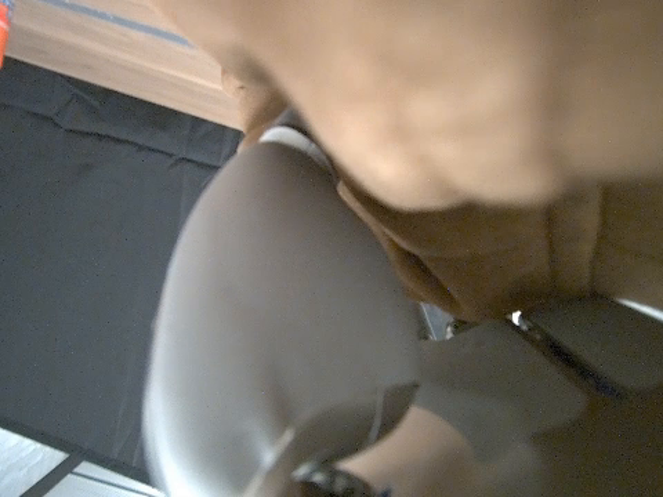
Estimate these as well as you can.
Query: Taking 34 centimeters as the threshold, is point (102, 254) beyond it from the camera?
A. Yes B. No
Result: A
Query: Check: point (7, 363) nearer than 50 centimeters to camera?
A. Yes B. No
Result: B
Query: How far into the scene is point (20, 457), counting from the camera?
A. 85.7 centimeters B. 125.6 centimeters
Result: B
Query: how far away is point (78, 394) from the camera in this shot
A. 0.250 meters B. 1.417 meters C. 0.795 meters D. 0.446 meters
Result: C
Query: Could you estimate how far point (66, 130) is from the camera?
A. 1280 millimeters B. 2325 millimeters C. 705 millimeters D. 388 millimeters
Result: C
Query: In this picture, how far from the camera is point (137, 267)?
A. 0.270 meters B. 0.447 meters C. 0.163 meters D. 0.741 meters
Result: D
